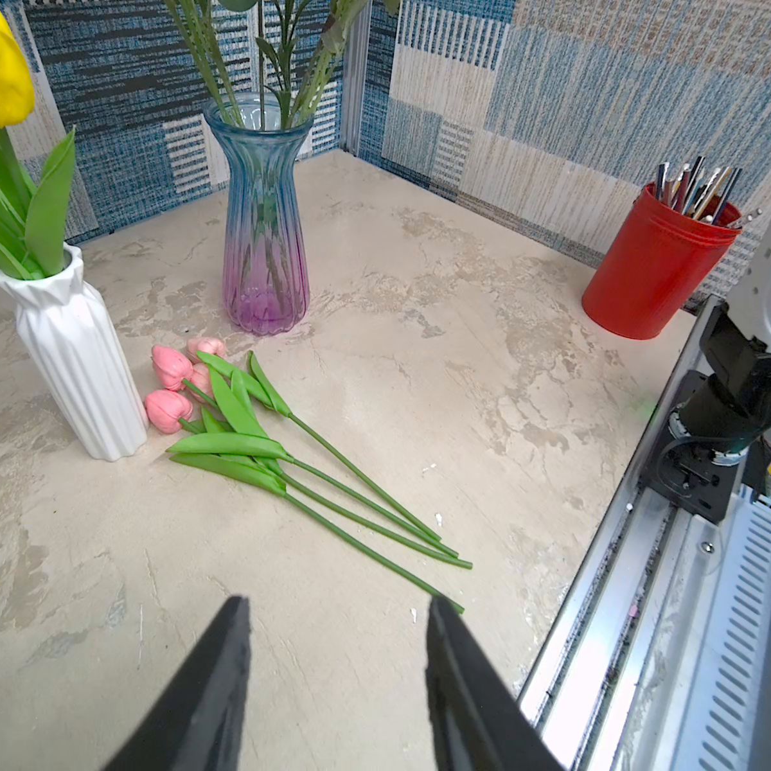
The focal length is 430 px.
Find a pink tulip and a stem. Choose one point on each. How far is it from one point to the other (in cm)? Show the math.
Pink tulip: at (166, 405), depth ≈ 40.3 cm
Stem: at (291, 499), depth ≈ 37.8 cm
Offset across the image ≈ 14.1 cm
Depth offset = 40.3 − 37.8 = 2.5 cm
Straight-line distance = √(offset across the image² + depth offset²) = √(14.1² + 2.5²) = 14.3 cm
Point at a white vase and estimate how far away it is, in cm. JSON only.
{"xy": [63, 325], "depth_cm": 29.2}
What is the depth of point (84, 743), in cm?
26.9
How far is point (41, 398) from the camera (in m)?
0.438
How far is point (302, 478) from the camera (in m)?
0.402
